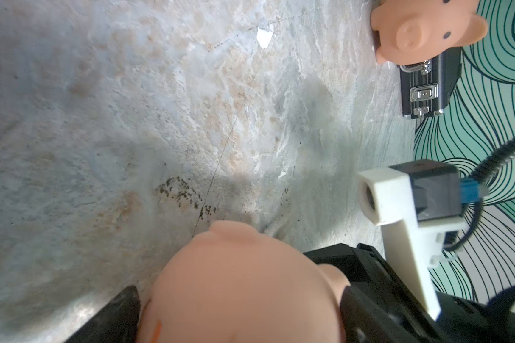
- how should u move the fingers to reach the peach-pink piggy bank located at (x=421, y=25) (side, height, depth)
No need to be exact.
- The arm brings its fingertips to the peach-pink piggy bank located at (x=421, y=25) by translating the gripper 23 cm to the right, 14 cm up and 24 cm forward.
